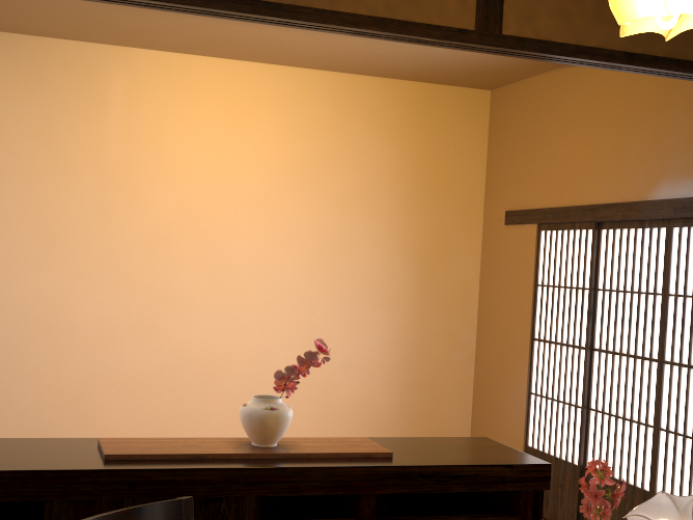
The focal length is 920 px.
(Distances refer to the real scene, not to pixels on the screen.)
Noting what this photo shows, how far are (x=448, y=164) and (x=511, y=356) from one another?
156 centimetres

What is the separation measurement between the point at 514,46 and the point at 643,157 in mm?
2423

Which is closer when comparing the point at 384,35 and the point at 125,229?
the point at 384,35

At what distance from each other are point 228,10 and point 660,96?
3.23 meters

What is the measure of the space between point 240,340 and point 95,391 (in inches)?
42.5

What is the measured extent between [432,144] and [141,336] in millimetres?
2637

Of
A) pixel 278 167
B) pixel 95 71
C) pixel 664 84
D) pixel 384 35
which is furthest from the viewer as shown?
pixel 278 167

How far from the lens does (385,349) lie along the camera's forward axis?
276 inches

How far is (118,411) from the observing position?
6354mm

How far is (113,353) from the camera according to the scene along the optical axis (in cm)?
634

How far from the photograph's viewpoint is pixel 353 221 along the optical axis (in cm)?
692

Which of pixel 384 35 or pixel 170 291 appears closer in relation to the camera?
pixel 384 35

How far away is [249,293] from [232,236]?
0.43 metres

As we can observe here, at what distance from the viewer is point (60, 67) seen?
6198mm

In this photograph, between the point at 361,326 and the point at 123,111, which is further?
the point at 361,326

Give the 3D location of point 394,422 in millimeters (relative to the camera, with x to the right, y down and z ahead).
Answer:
(369, 1252, 7060)

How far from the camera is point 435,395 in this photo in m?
7.17

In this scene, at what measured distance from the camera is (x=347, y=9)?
3.14 m

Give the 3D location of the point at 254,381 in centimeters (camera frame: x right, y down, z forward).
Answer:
(-67, 89, 668)

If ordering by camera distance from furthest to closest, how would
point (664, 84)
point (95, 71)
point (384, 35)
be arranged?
1. point (95, 71)
2. point (664, 84)
3. point (384, 35)

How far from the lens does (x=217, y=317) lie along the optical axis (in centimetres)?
658

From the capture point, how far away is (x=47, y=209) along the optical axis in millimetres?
6176

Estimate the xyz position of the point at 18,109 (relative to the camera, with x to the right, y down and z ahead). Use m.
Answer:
(-2.21, -1.01, 6.11)
